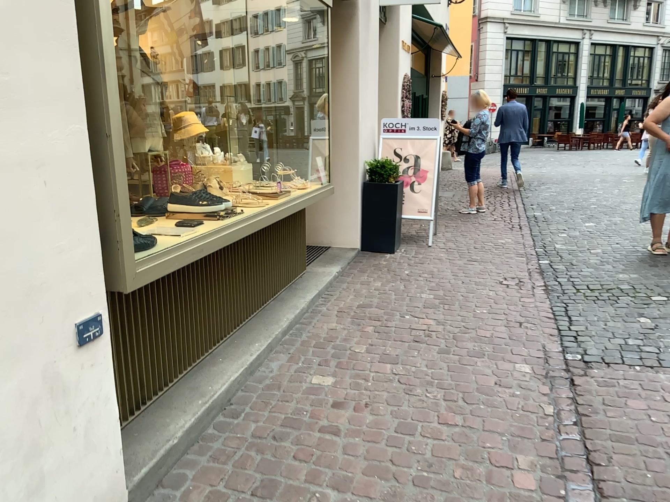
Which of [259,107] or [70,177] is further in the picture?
[259,107]

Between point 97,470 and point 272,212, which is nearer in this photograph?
point 97,470

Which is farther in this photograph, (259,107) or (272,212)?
(259,107)

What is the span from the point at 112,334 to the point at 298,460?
2.95ft

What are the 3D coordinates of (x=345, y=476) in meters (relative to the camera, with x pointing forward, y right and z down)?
(2.17, 0.06, 0.87)

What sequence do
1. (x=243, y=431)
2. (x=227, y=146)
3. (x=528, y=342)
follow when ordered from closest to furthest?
(x=243, y=431)
(x=528, y=342)
(x=227, y=146)

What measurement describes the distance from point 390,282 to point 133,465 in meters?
2.84

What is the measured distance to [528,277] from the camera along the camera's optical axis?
4734 mm

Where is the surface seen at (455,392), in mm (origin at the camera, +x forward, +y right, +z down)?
(2811, 635, 711)

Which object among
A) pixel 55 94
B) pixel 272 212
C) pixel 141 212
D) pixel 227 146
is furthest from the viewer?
pixel 227 146

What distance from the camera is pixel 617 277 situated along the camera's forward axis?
467 centimetres

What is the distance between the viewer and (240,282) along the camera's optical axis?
3406 mm

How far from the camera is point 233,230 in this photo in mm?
2678

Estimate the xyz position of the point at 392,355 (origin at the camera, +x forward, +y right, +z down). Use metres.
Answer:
(3.22, 0.36, 0.60)

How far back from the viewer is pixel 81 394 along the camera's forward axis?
167cm

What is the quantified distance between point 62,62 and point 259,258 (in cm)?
220

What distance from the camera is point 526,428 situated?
2.49 metres

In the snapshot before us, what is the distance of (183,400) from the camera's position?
256 cm

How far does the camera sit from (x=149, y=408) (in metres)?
2.47

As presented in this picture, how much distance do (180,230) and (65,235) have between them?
32.8 inches

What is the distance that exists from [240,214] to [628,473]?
80.6 inches

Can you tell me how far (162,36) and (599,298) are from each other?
140 inches

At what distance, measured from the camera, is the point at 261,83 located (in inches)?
179
